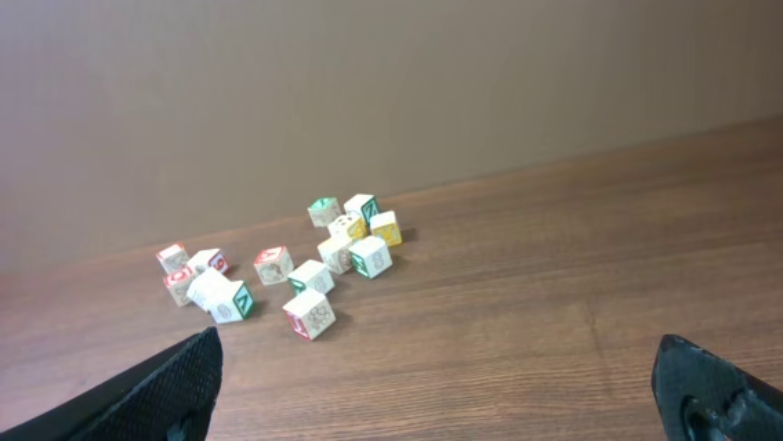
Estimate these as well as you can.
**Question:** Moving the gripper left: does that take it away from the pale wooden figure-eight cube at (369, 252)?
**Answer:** No

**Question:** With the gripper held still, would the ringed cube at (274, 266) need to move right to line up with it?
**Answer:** Yes

